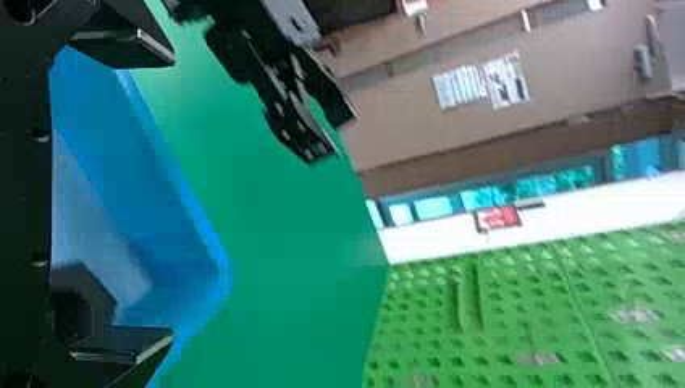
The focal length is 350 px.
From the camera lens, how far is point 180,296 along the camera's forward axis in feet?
1.191

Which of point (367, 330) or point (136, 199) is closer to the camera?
point (136, 199)

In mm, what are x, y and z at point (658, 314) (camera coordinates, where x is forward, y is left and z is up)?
(707, -643, -240)

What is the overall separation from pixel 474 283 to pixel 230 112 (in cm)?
78.8

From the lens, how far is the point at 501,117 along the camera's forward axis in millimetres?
2309

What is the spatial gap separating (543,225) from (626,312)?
21.30 inches

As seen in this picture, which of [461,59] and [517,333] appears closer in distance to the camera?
[517,333]

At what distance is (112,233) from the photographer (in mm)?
365

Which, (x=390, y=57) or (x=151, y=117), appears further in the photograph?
(x=390, y=57)

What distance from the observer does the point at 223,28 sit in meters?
0.245

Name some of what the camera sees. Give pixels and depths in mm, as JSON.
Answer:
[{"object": "smaller red sign", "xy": [496, 217], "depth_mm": 1415}]

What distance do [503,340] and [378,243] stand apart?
485mm

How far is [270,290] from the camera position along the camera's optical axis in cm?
59.5

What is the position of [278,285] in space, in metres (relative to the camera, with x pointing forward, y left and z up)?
(0.621, 0.117, -0.157)

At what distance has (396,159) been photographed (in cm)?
262.1

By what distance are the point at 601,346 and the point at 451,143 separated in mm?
1918

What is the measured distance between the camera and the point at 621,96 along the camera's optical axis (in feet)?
6.762

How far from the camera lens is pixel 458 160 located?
249.2 centimetres
